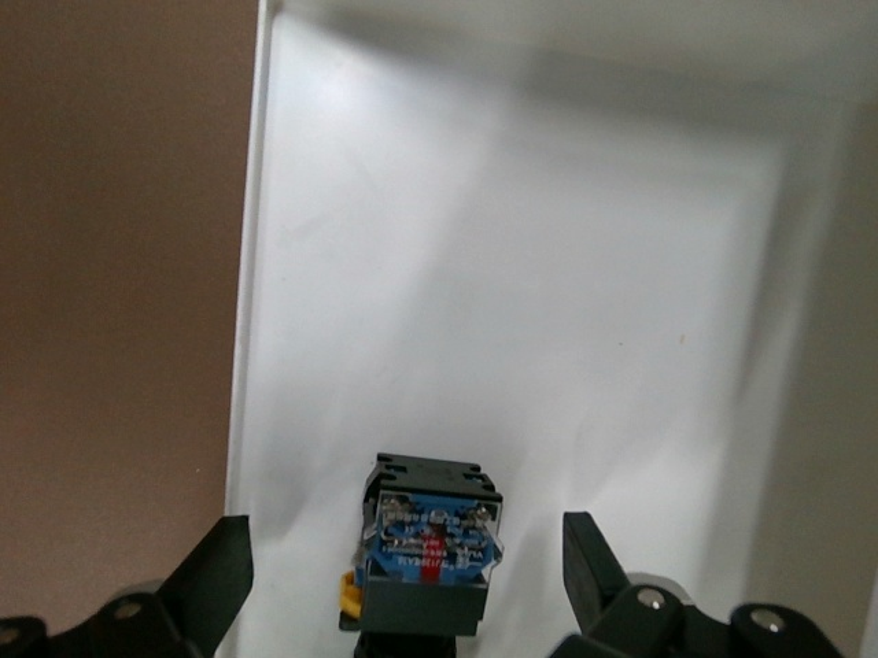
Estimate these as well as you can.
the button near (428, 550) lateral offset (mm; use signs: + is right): 7
